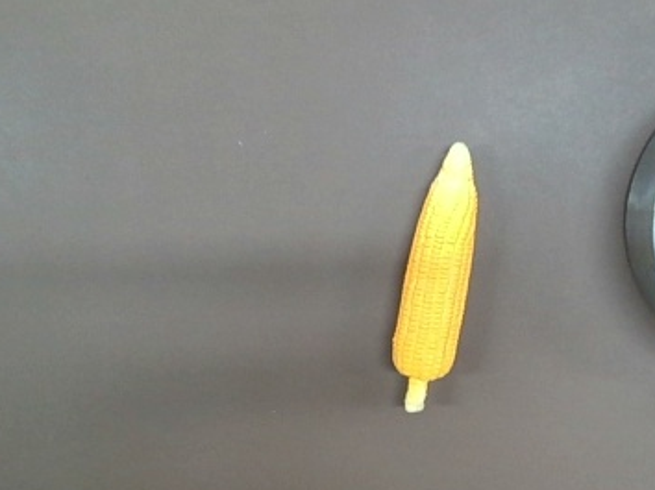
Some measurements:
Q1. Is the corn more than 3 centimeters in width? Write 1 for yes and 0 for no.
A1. 1

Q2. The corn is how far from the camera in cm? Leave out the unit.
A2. 53.0

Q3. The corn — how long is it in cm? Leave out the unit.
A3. 20.8

